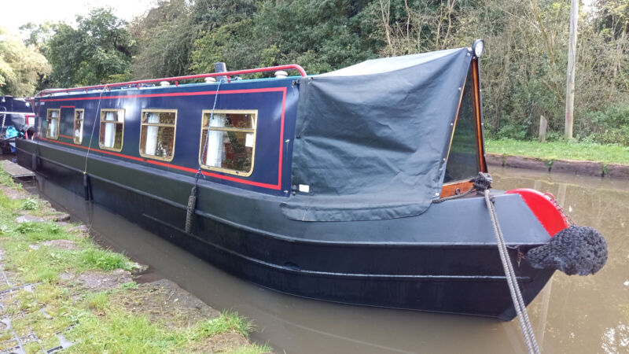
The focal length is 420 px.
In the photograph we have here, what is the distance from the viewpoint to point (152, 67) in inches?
747

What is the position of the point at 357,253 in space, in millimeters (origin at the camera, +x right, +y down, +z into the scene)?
(354, 634, 3469)

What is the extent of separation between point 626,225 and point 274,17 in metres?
13.3

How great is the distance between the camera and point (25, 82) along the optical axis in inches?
1142

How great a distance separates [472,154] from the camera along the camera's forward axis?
400cm

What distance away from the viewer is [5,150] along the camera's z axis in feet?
48.7

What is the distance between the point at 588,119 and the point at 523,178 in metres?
5.00

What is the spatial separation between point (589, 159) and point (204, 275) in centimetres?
894

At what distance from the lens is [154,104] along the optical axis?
598 centimetres

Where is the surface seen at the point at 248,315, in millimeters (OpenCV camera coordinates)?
(-624, 1303, 3939)

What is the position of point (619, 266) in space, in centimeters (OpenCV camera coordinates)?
(334, 98, 461)

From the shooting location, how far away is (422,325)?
3574 mm

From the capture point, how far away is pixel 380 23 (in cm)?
1409

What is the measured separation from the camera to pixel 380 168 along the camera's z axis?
348 centimetres

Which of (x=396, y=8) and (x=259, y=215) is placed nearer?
(x=259, y=215)

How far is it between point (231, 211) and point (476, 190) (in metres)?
2.36

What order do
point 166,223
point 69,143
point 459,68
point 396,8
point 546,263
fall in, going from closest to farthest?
point 546,263, point 459,68, point 166,223, point 69,143, point 396,8

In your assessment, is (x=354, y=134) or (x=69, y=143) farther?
(x=69, y=143)

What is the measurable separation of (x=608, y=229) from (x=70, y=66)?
24.0m

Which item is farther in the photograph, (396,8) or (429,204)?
(396,8)

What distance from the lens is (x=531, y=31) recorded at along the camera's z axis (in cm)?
1316

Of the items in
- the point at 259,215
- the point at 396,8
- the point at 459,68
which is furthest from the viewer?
the point at 396,8

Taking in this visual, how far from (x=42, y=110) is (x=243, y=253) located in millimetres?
9148
